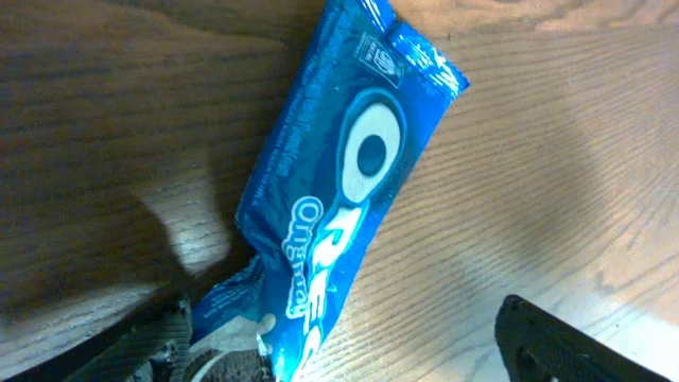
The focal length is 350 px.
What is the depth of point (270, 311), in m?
0.09
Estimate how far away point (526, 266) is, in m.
0.22
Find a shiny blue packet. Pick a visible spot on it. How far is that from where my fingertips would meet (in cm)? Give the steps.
Where the fingertips would meet: at (338, 313), depth ≈ 9.5 cm
Shiny blue packet: at (378, 85), depth ≈ 9.6 cm
Ahead = object depth − fingertip depth = 9.6 − 9.5 = 0.1 cm
Right of the fingertips ≈ 1.1 cm
Down from the fingertips ≈ -6.3 cm
Total distance = √(ahead² + right² + down²) = √(0.1² + 1.1² + (-6.3)²) = 6.4 cm
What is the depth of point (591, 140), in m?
0.23
